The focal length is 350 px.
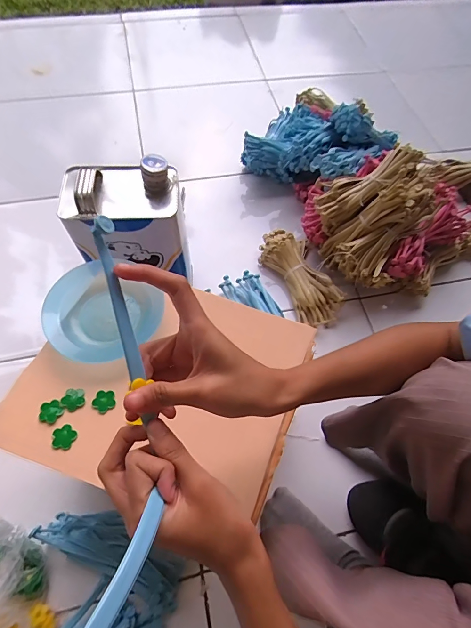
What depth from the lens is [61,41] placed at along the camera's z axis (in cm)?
120.8

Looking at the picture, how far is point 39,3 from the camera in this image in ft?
5.414

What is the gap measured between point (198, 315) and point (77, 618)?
0.488 m

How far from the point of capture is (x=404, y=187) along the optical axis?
594mm

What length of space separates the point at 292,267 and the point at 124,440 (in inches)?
20.84

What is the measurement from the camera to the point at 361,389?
31.9 centimetres

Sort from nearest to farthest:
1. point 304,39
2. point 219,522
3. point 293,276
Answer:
point 219,522
point 293,276
point 304,39

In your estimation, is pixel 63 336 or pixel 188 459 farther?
pixel 63 336

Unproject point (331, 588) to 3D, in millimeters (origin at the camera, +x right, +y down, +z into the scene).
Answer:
(70, 198, 244)

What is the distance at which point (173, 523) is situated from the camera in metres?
0.213

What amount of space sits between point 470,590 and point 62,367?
0.402 meters

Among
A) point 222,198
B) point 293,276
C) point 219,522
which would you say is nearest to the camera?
point 219,522

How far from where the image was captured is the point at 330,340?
0.685 meters

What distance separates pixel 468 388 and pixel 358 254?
1.421ft

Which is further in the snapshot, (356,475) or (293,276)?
(293,276)

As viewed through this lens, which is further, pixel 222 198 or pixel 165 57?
pixel 165 57

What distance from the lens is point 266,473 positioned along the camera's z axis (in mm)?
341

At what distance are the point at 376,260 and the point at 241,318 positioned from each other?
1.171 ft

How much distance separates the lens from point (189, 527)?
0.701 ft

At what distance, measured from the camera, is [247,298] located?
701 millimetres

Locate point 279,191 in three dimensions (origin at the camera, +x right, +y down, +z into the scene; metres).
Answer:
(0.103, -0.285, 0.837)

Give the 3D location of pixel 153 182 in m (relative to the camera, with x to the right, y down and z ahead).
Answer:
(-0.116, -0.186, 0.517)

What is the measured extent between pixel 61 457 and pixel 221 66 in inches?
51.73
